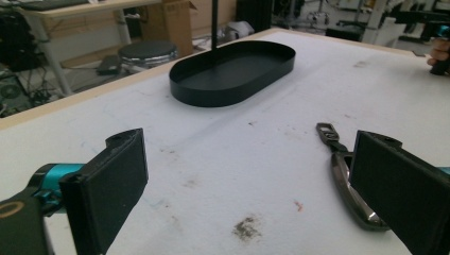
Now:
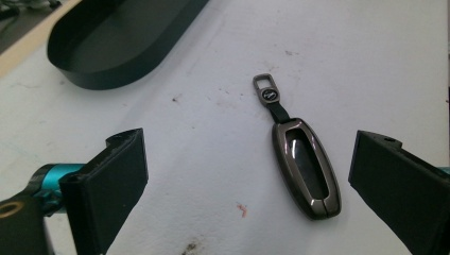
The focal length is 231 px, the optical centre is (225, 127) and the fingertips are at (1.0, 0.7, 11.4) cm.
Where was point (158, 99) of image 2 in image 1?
[238, 120]
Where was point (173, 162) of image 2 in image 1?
[243, 160]
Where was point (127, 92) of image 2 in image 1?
[214, 112]
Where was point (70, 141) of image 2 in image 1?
[164, 129]
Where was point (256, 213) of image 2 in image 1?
[310, 211]
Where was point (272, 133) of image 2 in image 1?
[330, 160]
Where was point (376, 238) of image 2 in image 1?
out of view
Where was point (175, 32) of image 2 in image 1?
[259, 84]
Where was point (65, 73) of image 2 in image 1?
[172, 90]
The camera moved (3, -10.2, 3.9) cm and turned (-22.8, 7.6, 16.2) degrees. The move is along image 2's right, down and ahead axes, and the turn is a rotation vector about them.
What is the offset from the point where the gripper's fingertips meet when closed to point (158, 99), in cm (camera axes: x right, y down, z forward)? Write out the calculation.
Same point in image 1: (238, 120)
Lens distortion: small
Without the rotation = (238, 120) rotated by (22.8, -7.6, -16.2) degrees = (190, 23)
Disparity in y = 23 − 99 = -76 px
Pixels from centre = 23 − 127 = -104 px
Depth = (focal length × move down − pixels from centre × move ahead) ÷ disparity = (231 × (-10.2) − (-104) × 3.9) ÷ (-76) = (-2356.2 − (-405.6)) ÷ (-76) = -1950.6 ÷ (-76) = 25.7 cm
Right of the camera = (x − centre x) × depth ÷ focal length = (158 − 225) × 25.7 ÷ 231 = -7.5 cm
Down from the camera = (y − centre y) × depth ÷ focal length = (99 − 127) × 25.7 ÷ 231 = -3.1 cm
Offset = (right, down, depth) − fingertips = (-7.5, -3.1, 25.7) − (1.0, 0.7, 11.4) = (-8.5, -3.8, 14.3) cm
Between the fingers? no
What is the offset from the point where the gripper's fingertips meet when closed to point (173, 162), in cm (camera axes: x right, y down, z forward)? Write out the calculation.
Same point in image 1: (243, 160)
Lens distortion: small
Without the rotation = (243, 160) rotated by (22.8, -7.6, -16.2) degrees = (208, 66)
Disparity in y = 66 − 162 = -96 px
Pixels from centre = 66 − 127 = -61 px
Depth = (focal length × move down − pixels from centre × move ahead) ÷ disparity = (231 × (-10.2) − (-61) × 3.9) ÷ (-96) = (-2356.2 − (-237.9)) ÷ (-96) = -2118.3 ÷ (-96) = 22.1 cm
Right of the camera = (x − centre x) × depth ÷ focal length = (173 − 225) × 22.1 ÷ 231 = -5.0 cm
Down from the camera = (y − centre y) × depth ÷ focal length = (162 − 127) × 22.1 ÷ 231 = 3.3 cm
Offset = (right, down, depth) − fingertips = (-5.0, 3.3, 22.1) − (1.0, 0.7, 11.4) = (-6.0, 2.6, 10.7) cm
Between the fingers? no
